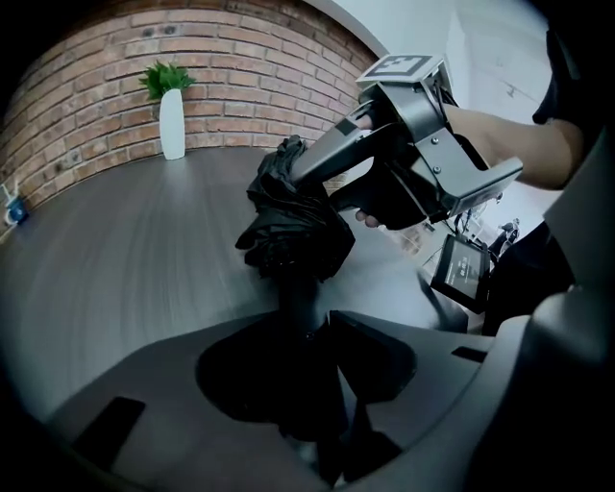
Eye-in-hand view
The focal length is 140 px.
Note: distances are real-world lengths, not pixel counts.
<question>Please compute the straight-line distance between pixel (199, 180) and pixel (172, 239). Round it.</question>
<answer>0.18 m</answer>
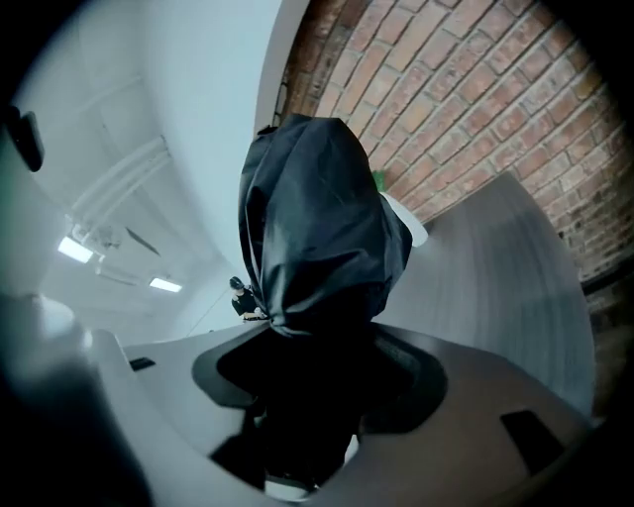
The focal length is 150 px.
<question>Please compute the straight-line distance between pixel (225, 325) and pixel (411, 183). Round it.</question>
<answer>4.86 m</answer>
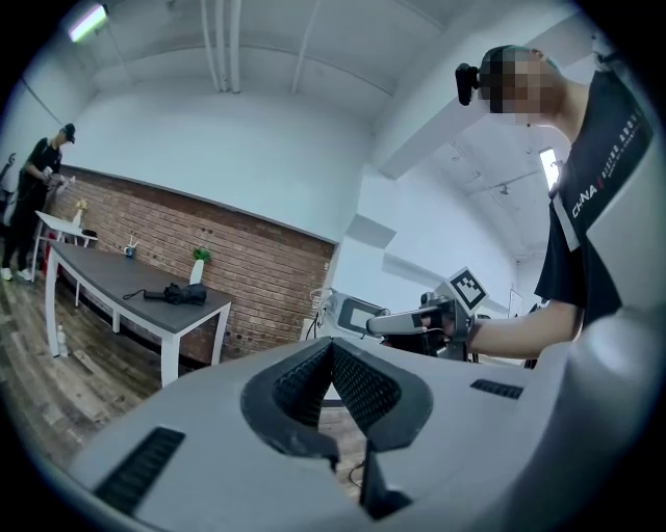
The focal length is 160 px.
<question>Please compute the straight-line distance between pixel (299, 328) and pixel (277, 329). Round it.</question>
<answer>0.19 m</answer>
